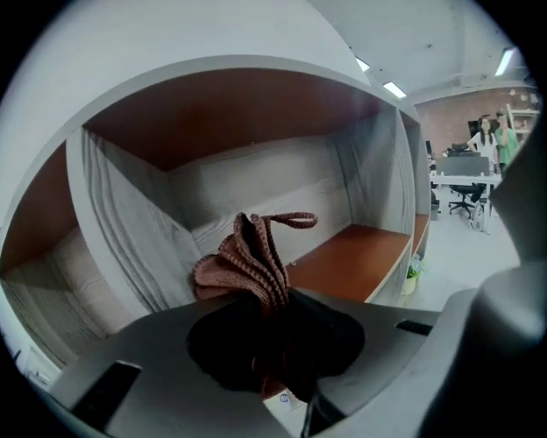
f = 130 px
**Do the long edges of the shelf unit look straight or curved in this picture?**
The edges of the shelf unit look curved in this picture.

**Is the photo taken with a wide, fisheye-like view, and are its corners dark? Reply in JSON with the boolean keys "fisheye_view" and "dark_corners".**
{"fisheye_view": true, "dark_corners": true}

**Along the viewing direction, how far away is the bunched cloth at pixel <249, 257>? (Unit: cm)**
about 9.2 centimeters

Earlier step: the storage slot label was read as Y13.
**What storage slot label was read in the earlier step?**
It was Y13.

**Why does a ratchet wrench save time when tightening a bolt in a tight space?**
It turns the bolt in one direction and swings back freely, so you don't have to lift it off and reposition it.

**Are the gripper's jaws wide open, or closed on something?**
The gripper is closed on a bunched brown cloth.

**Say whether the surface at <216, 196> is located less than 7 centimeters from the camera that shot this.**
no

